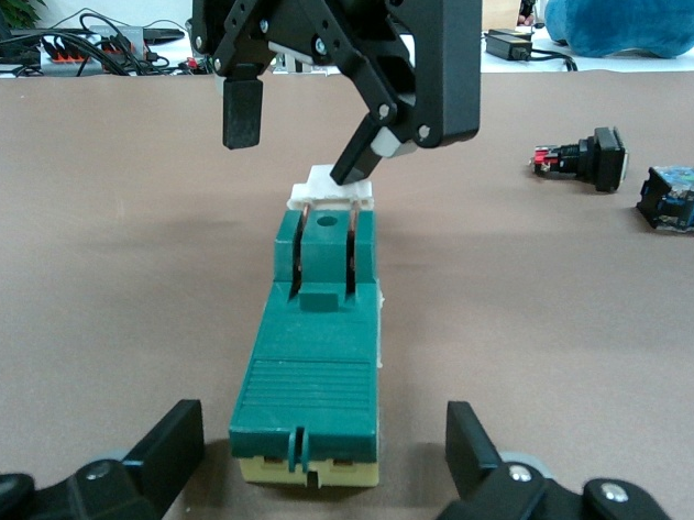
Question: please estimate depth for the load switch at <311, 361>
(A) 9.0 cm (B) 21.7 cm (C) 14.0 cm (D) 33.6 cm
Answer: C

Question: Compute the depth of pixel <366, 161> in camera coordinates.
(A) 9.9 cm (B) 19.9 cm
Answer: B

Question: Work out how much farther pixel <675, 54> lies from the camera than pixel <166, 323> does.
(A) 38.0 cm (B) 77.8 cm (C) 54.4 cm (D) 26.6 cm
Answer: C

